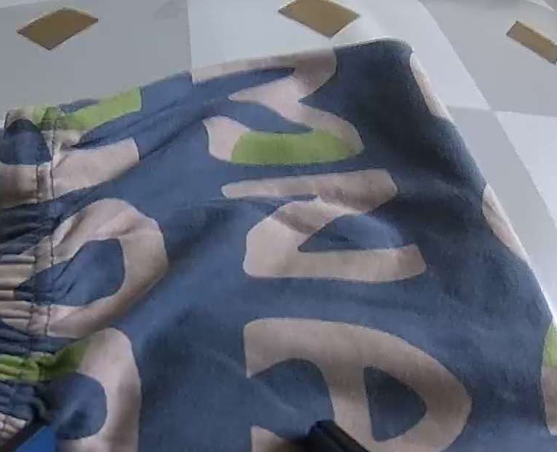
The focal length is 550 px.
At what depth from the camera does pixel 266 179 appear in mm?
222

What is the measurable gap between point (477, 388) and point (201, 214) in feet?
0.379

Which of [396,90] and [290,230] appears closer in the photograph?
[290,230]

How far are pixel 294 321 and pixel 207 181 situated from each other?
0.069 meters

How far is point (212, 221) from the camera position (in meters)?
0.197

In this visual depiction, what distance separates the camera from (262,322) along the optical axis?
175 millimetres

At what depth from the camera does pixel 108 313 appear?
168 mm

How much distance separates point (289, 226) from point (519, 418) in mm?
110

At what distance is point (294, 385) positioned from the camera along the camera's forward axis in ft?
0.544

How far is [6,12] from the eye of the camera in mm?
341

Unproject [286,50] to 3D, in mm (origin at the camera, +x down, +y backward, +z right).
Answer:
(-105, -317, 8)

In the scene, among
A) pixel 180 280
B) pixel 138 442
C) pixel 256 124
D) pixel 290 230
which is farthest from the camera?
pixel 256 124

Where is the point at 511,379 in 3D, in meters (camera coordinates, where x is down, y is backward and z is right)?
(0.050, -0.173, 0.083)

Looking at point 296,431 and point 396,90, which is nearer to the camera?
point 296,431

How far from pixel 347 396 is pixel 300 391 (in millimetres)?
16

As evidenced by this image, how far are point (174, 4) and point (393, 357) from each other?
10.95 inches

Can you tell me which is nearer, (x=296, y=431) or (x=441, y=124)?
(x=296, y=431)

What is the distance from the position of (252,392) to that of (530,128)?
0.237m

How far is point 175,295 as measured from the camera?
17.2 cm

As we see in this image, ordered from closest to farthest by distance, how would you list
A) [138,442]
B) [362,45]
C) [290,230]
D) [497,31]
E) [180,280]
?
1. [138,442]
2. [180,280]
3. [290,230]
4. [362,45]
5. [497,31]

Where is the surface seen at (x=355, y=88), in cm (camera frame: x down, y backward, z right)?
(-6.6, -25.7, 3.8)

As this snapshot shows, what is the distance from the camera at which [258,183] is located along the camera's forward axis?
0.220 m

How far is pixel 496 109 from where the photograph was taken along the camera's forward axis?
304 mm
